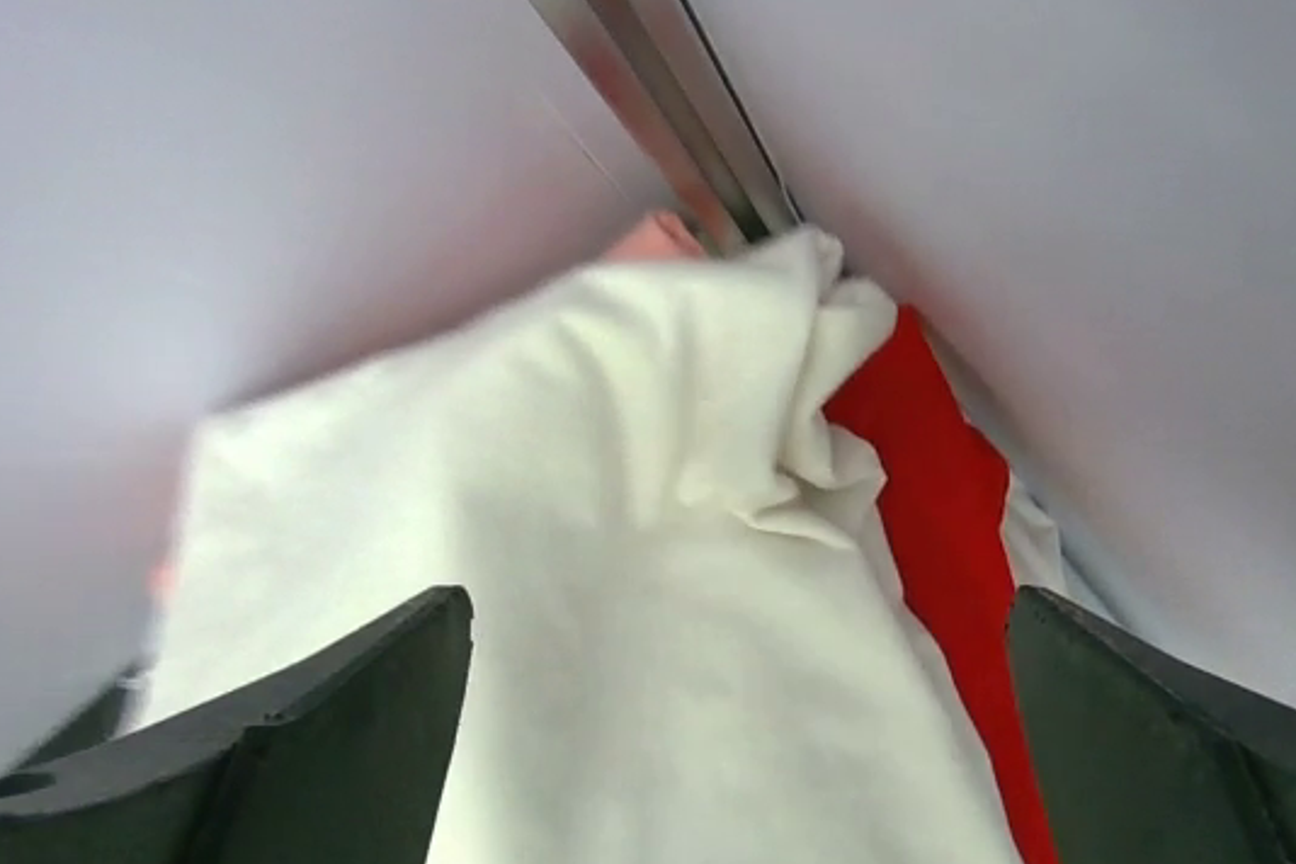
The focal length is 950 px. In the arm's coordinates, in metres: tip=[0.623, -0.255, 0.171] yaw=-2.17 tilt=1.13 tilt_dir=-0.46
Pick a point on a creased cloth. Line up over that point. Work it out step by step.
Creased cloth: pixel (724, 840)
Spot straight below the gripper: (822, 642)
Offset right in the picture ≈ -0.021 m
Offset up in the picture ≈ -0.041 m
Picture right, in the arm's axes = (cos(yaw), sin(yaw)) = (cos(-2.17), sin(-2.17)) = (-0.564, -0.826)
Picture up, in the arm's axes = (-sin(yaw), cos(yaw)) = (0.826, -0.564)
Move = offset right * picture right + offset up * picture up = -0.021 * (-0.564, -0.826) + (-0.041) * (0.826, -0.564) = (-0.022, 0.040) m
Goal = tip + move = (0.623, -0.255) + (-0.022, 0.040) = (0.601, -0.215) m
Distance to move = sqrt((-0.022)^2 + 0.040^2) = 0.046 m
Lined up already (within 0.02 m)? 0.046 >= 0.02, so no
